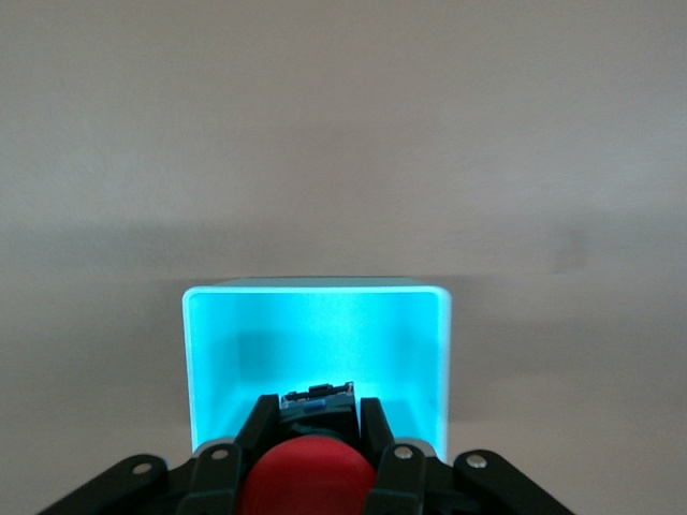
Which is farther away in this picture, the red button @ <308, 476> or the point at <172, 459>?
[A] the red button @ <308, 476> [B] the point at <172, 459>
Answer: B
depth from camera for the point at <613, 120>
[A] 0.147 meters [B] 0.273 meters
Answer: B
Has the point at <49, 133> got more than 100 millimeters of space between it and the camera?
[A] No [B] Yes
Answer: B
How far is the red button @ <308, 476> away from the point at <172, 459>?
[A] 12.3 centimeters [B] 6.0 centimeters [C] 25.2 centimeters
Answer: C
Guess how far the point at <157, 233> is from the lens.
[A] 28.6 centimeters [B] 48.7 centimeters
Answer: A
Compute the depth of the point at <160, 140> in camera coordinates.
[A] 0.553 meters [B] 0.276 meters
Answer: B
